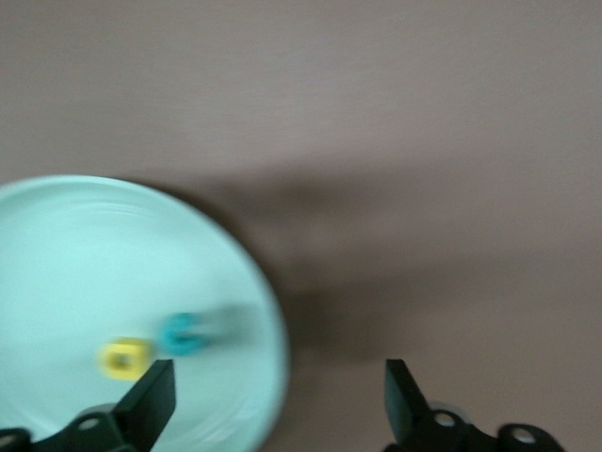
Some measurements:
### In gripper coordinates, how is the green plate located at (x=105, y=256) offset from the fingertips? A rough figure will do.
10 cm left, then 4 cm up, then 4 cm forward.

